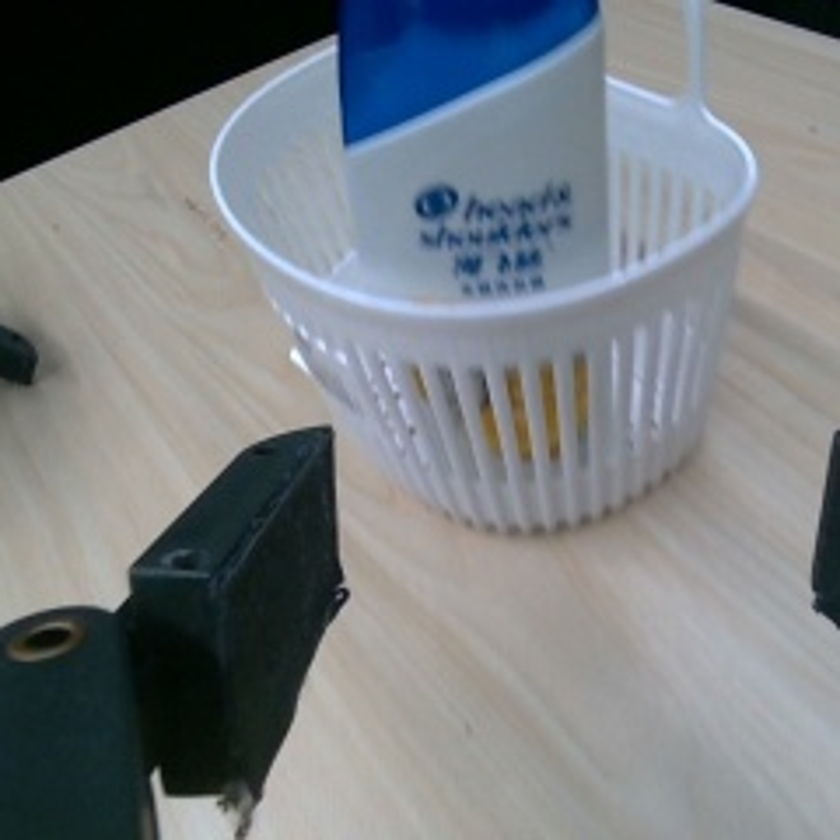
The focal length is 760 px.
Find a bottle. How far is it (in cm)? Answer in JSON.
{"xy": [470, 75], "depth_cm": 13.9}
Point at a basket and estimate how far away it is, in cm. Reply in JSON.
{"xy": [523, 404], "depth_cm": 19.6}
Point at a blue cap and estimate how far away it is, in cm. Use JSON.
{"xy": [425, 47], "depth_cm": 13.9}
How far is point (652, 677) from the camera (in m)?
0.210
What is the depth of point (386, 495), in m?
0.261
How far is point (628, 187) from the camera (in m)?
0.239
